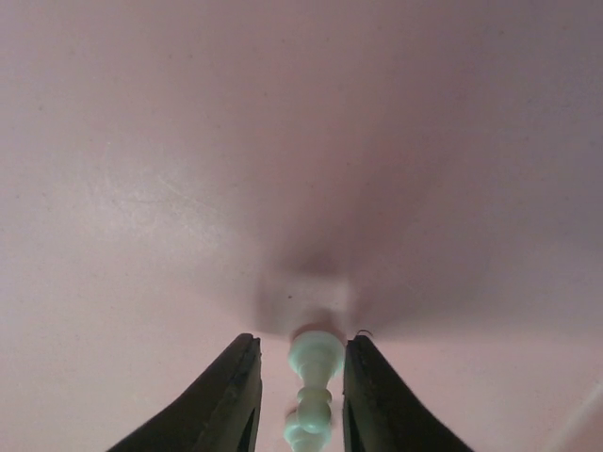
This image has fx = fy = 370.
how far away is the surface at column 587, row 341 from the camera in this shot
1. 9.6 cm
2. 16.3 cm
1
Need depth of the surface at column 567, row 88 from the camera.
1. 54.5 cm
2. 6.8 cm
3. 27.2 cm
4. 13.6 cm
2
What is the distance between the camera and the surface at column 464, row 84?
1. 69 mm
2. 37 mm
1
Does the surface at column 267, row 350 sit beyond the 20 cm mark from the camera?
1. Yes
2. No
2
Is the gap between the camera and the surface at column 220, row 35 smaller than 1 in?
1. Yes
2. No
2
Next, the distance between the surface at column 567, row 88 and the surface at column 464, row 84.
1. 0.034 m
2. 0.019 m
2
